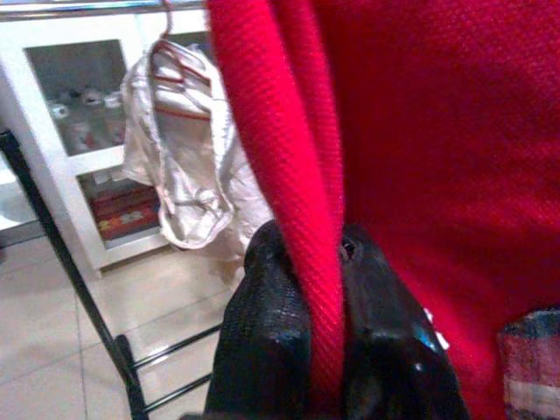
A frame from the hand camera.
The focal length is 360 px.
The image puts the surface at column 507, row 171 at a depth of 8.0cm.
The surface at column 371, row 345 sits 5.5cm from the camera.
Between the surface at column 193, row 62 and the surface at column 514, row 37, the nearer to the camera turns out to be the surface at column 514, row 37.
